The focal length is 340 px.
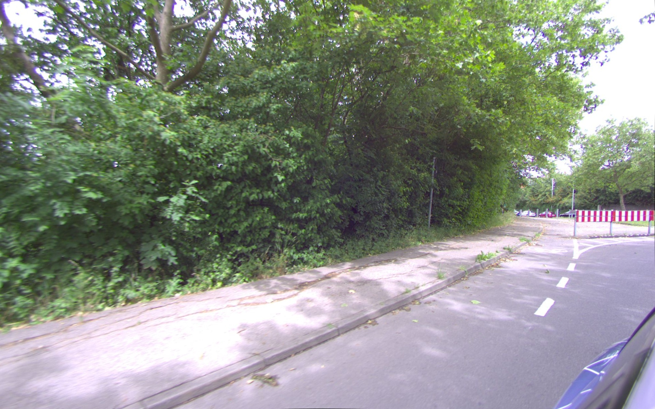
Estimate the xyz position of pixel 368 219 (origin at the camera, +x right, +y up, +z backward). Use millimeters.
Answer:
(1254, -506, -9398)

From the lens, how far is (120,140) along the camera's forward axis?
16.7ft

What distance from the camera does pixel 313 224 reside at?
22.9 ft

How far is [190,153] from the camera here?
5143mm

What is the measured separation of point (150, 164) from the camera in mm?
4661

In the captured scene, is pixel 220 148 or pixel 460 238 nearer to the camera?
pixel 220 148

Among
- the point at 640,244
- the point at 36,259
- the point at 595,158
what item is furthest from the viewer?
the point at 595,158

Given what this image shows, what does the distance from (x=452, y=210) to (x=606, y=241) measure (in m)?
5.99

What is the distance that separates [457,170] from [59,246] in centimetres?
1253

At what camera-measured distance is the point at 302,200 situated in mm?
6964

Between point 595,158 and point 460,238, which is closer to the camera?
point 460,238

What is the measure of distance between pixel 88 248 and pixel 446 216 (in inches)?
461

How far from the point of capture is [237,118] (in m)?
6.12

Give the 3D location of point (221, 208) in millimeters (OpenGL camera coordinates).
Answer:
(-1734, -123, -5807)

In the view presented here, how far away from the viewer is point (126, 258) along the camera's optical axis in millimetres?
4610

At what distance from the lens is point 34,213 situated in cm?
397

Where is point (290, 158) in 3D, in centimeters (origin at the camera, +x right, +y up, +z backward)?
(-61, 76, -640)

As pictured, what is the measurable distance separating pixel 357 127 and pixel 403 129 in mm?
4310

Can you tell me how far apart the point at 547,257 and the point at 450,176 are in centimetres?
514

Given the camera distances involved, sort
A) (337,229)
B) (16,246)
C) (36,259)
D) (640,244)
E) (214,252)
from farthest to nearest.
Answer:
(640,244)
(337,229)
(214,252)
(16,246)
(36,259)

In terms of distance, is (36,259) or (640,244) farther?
(640,244)

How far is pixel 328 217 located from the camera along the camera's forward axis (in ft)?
25.6

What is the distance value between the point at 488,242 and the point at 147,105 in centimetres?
986
